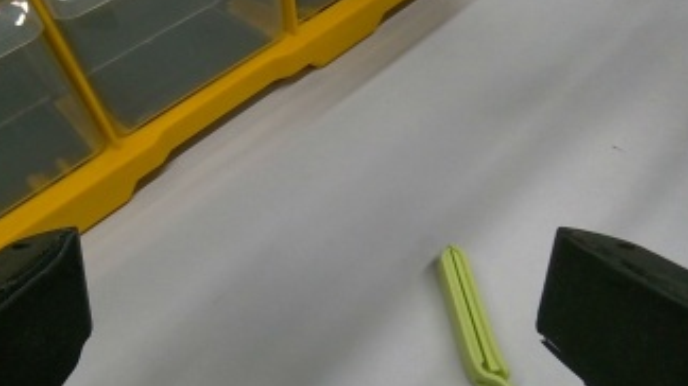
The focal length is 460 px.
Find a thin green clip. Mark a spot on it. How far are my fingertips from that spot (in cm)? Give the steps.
Where the fingertips would meet: at (323, 250), depth ≈ 11.2 cm
Thin green clip: at (487, 370), depth ≈ 16.5 cm
Ahead = object depth - fingertip depth = 16.5 - 11.2 = 5.3 cm
Right of the fingertips ≈ 6.4 cm
Down from the fingertips ≈ 4.4 cm
Distance = √(ahead² + right² + down²) = √(5.3² + 6.4² + 4.4²) = 9.4 cm
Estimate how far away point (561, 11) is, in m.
0.289
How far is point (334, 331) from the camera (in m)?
0.187
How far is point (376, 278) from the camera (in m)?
0.198
